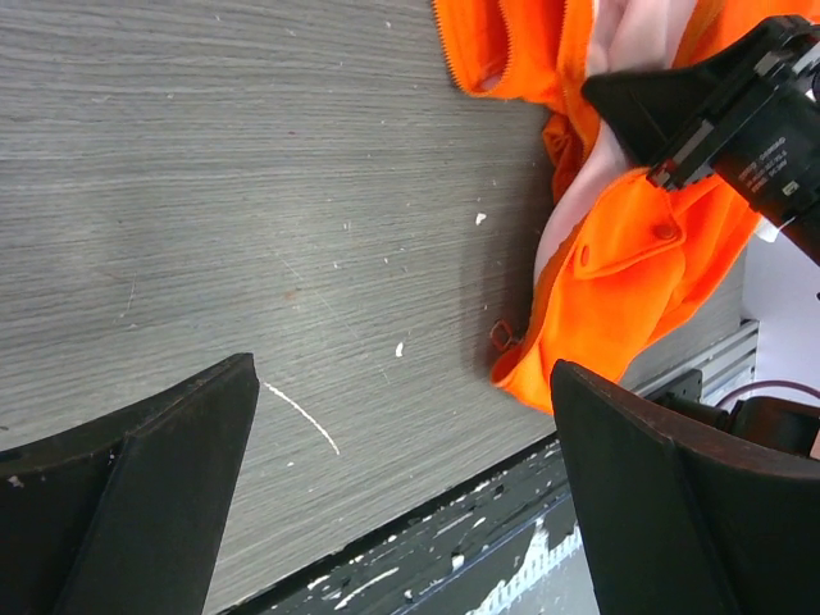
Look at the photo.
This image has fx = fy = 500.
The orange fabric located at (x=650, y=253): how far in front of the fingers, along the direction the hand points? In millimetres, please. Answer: 220 mm
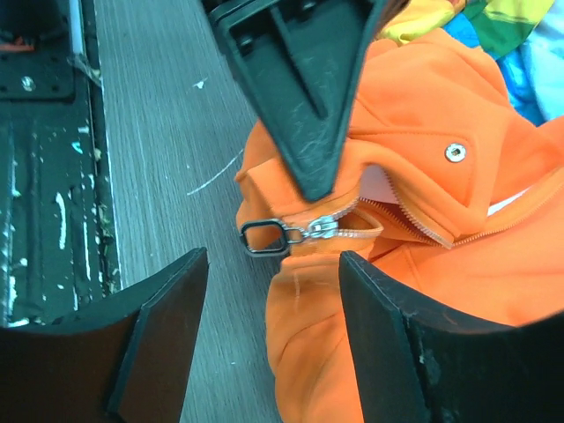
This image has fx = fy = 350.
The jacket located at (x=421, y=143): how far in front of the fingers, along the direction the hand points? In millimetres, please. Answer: 125 mm
